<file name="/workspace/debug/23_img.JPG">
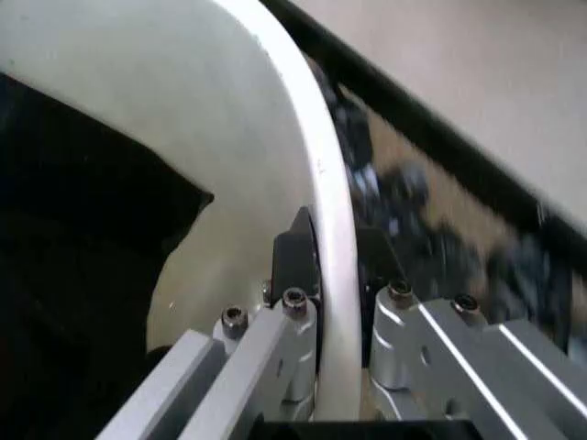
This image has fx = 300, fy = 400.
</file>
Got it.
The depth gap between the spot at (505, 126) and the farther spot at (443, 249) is 2 inches.
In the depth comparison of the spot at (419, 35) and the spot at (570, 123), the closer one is the spot at (570, 123).
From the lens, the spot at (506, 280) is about 13 inches away.
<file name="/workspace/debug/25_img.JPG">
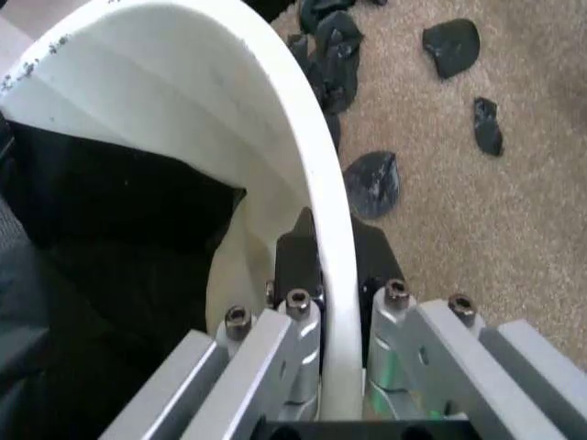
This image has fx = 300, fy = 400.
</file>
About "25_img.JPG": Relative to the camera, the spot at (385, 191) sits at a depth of 14 inches.
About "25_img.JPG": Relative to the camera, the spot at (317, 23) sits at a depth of 17 inches.
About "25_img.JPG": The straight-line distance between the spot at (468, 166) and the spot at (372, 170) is 4 inches.
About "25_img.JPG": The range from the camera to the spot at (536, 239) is 12 inches.
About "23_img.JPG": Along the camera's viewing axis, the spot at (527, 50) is 10 inches out.
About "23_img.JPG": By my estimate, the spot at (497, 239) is 14 inches from the camera.
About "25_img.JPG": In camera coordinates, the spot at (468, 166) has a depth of 13 inches.
